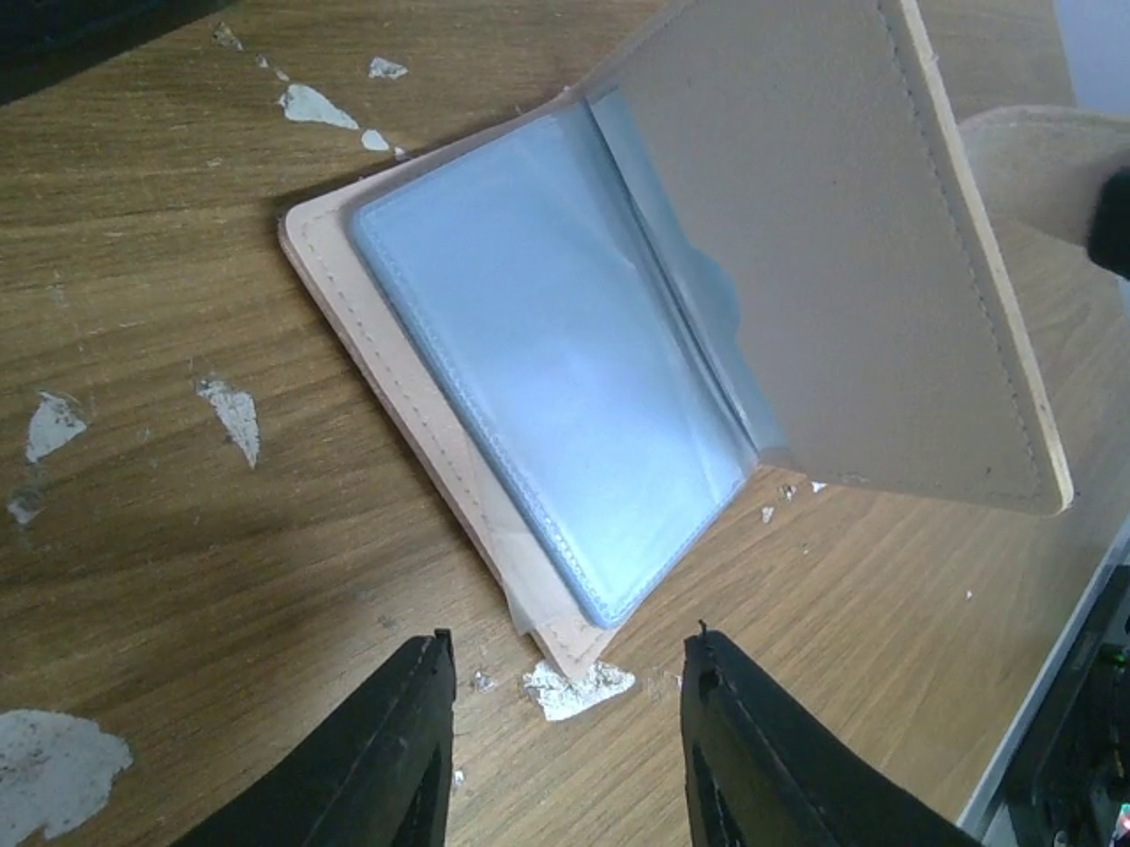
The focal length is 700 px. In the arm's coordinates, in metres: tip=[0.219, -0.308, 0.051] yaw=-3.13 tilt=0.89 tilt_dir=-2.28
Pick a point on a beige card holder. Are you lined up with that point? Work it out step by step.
Beige card holder: at (798, 127)
Spot straight below the gripper: (426, 649)
Offset right in the picture: about 0.036 m
Offset up in the picture: about 0.088 m
Picture right, in the arm's axes = (cos(yaw), sin(yaw)) = (cos(-3.13), sin(-3.13)) = (-1.000, -0.012)
Picture up, in the arm's axes = (-sin(yaw), cos(yaw)) = (0.012, -1.000)
Move = offset right * picture right + offset up * picture up = 0.036 * (-1.000, -0.012) + 0.088 * (0.012, -1.000) = (-0.035, -0.088) m
Target = tip + move = (0.219, -0.308) + (-0.035, -0.088) = (0.184, -0.396) m
Length of the move = sqrt((-0.035)^2 + (-0.088)^2) = 0.095 m
Lined up (within 0.02 m)? 0.095 >= 0.02, so no
